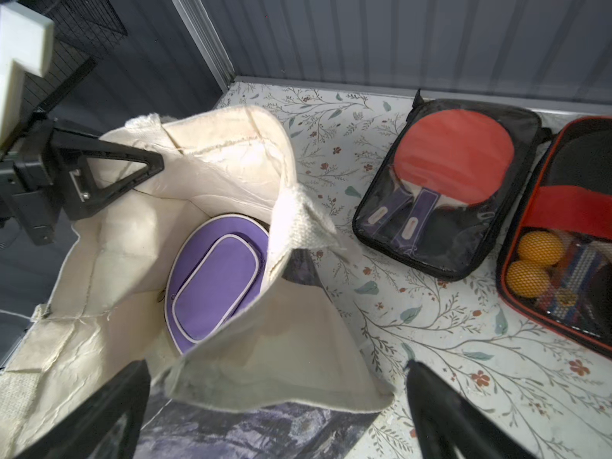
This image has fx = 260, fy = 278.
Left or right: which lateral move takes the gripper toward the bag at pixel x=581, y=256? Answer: right
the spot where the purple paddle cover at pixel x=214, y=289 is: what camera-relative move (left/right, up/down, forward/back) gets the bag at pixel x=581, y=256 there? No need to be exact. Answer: left 41 cm, then down 4 cm, then forward 4 cm
